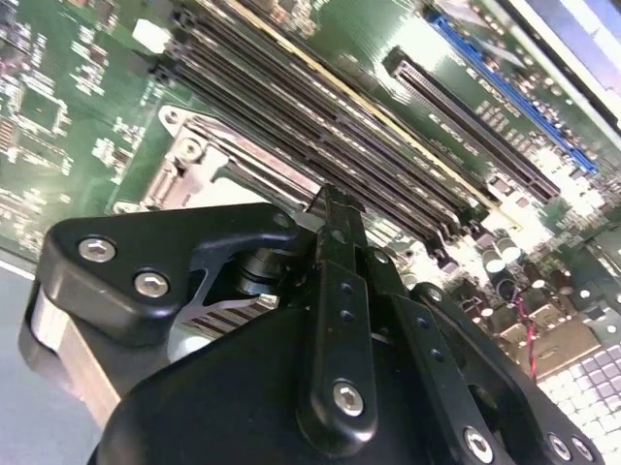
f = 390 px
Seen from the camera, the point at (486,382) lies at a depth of 0.09 m.
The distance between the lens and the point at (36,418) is 0.28 m.
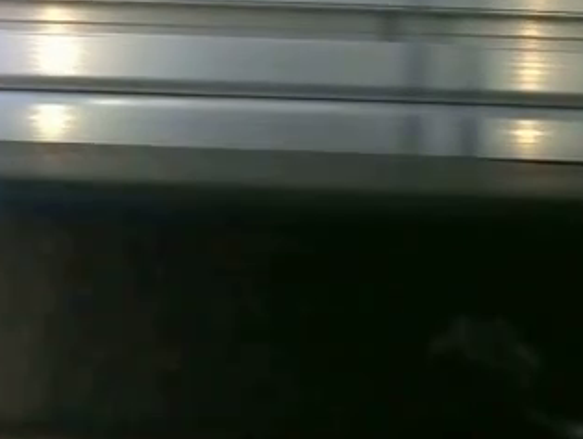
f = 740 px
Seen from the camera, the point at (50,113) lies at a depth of 0.21 m.
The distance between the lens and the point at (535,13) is 0.20 m.
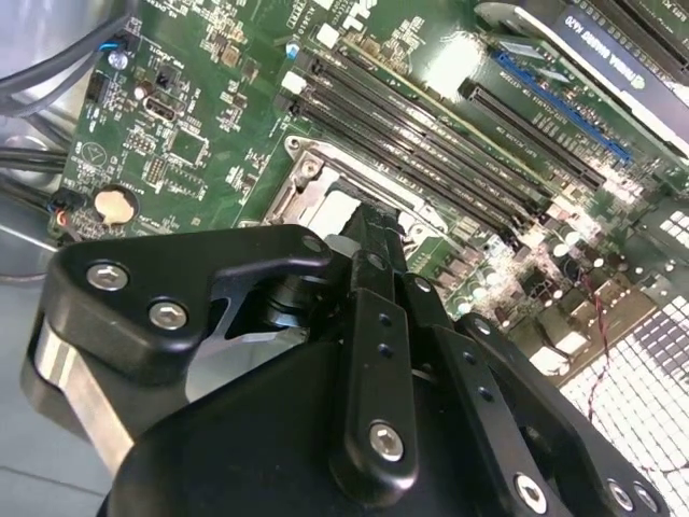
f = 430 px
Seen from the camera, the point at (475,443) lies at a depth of 0.07 m.
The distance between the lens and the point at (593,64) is 0.13 m.
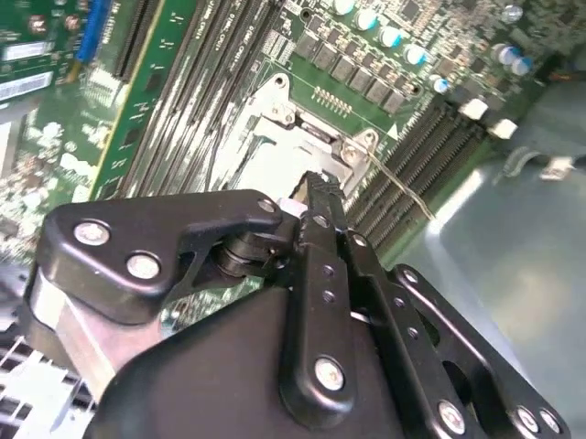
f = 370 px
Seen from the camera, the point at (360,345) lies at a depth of 0.08 m.
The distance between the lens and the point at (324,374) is 0.06 m.
